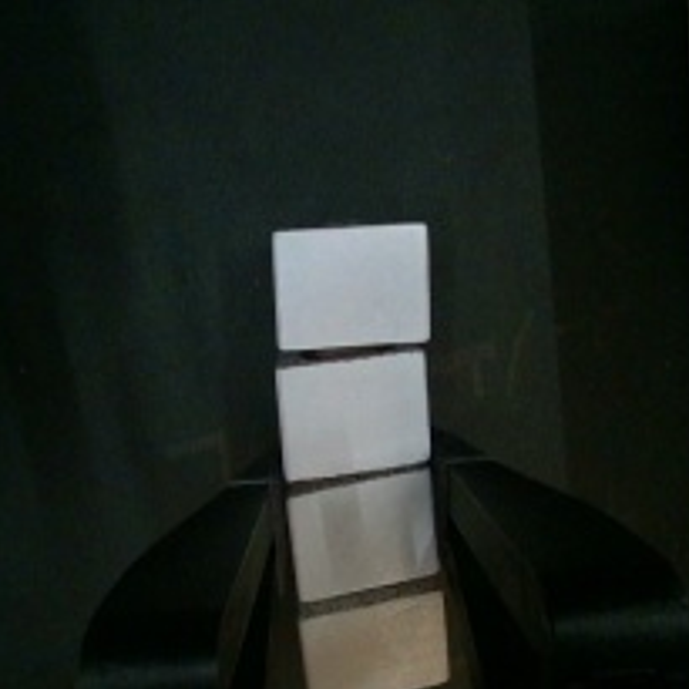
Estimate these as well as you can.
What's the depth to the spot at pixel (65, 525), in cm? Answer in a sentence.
The spot at pixel (65, 525) appears at a camera distance of 16.9 centimetres.
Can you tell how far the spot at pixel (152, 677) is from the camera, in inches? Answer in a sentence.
From the viewpoint of this photo, the spot at pixel (152, 677) is 2.7 inches away.
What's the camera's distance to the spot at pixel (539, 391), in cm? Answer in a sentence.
In camera coordinates, the spot at pixel (539, 391) has a depth of 17.6 centimetres.
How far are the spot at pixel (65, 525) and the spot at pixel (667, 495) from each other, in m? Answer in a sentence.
The real-world distance between the spot at pixel (65, 525) and the spot at pixel (667, 495) is approximately 0.205 metres.
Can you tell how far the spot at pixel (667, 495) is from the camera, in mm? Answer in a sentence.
The estimated depth of the spot at pixel (667, 495) from the camera is 181 millimetres.
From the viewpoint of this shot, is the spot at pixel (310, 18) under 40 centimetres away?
yes
